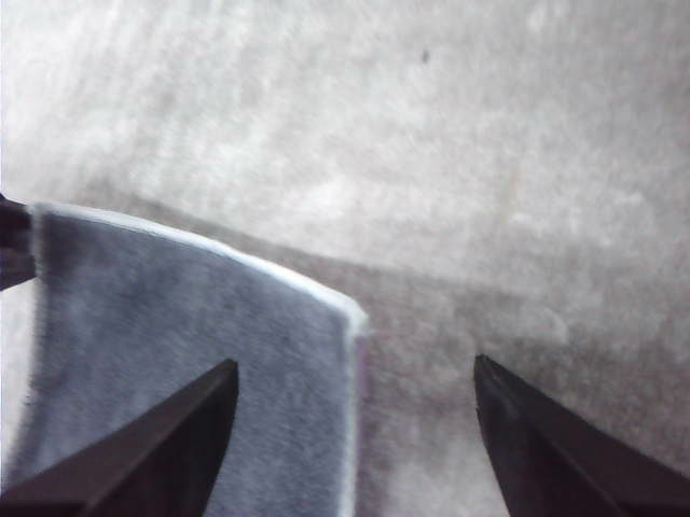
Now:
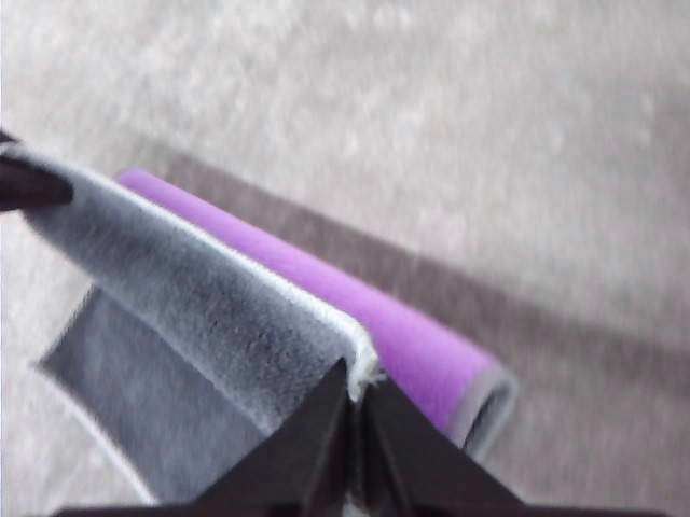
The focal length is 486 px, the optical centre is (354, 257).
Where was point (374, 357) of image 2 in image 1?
moved
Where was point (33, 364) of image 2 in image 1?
out of view
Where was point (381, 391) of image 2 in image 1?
on the gripper
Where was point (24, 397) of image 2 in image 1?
out of view
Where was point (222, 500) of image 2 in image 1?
on the gripper
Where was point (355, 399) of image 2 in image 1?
on the gripper
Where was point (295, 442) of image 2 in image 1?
on the gripper
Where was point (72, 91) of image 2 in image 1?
out of view
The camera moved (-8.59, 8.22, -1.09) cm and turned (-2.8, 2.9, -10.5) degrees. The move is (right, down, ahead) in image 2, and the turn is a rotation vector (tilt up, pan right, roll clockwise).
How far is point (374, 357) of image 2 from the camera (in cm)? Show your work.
Same point in image 1: it moved, so can't triangulate
Depth by eye ≈ 11.5 cm
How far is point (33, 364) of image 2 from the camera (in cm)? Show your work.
Same point in image 1: out of view, so can't triangulate
Depth by eye ≈ 29.6 cm
